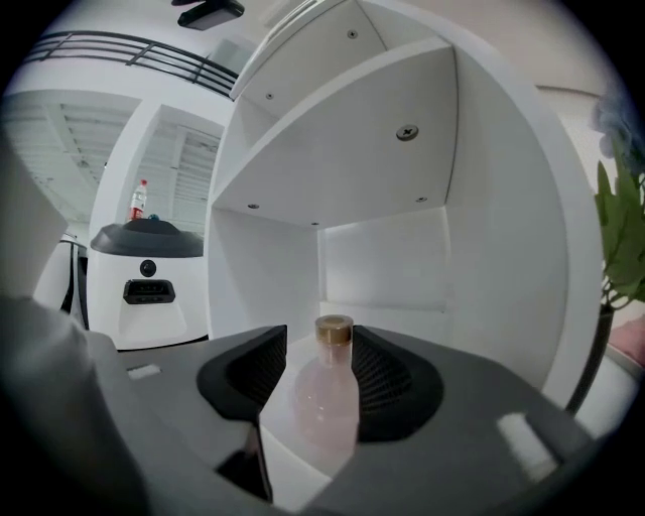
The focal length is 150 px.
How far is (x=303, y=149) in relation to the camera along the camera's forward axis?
0.099 m

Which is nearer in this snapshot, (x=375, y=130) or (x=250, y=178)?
(x=375, y=130)

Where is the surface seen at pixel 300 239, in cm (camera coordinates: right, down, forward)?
(-4.2, -2.9, 30.1)

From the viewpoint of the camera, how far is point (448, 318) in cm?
18.9

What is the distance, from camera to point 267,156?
0.102 metres

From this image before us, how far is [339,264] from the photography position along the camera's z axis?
331 mm

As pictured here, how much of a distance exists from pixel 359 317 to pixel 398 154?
0.273 metres

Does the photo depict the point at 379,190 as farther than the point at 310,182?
Yes

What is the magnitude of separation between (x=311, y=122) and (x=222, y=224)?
0.564 ft

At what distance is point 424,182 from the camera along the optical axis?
0.472ft

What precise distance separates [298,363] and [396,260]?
0.241 m

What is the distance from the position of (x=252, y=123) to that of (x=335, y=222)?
249 mm

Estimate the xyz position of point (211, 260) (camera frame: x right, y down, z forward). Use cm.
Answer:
(-14.0, 0.8, 16.9)

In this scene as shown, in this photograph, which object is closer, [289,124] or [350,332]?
[289,124]

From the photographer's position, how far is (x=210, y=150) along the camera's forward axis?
159.8 centimetres

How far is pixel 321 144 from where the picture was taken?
3.76 inches

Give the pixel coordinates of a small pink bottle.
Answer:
[326, 397]

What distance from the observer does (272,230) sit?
24.8cm
